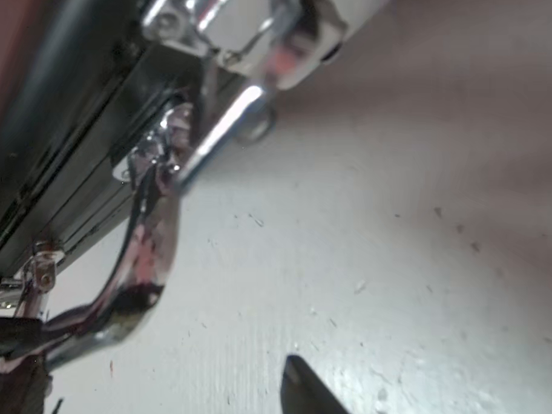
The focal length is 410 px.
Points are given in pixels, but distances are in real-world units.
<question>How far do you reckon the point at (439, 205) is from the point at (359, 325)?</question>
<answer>0.046 metres.</answer>
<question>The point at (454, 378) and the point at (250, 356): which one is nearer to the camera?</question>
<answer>The point at (454, 378).</answer>
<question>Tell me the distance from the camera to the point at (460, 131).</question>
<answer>0.130 metres.</answer>
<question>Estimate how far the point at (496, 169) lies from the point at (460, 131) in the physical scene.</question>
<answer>0.013 metres.</answer>
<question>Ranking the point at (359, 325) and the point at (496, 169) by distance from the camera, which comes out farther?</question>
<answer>The point at (359, 325).</answer>
